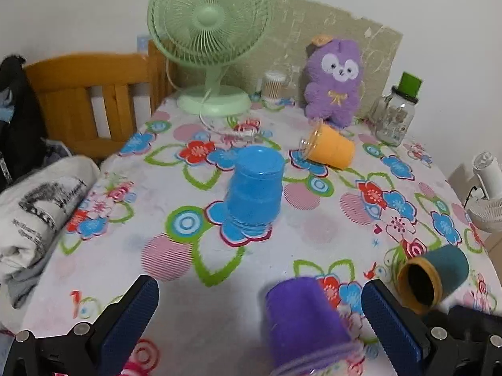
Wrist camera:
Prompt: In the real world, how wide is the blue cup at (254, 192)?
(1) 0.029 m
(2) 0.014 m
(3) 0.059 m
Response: 3

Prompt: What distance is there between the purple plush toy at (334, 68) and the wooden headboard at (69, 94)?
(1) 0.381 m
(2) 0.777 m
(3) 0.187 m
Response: 2

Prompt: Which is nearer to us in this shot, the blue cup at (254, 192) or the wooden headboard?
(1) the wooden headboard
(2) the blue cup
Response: 2

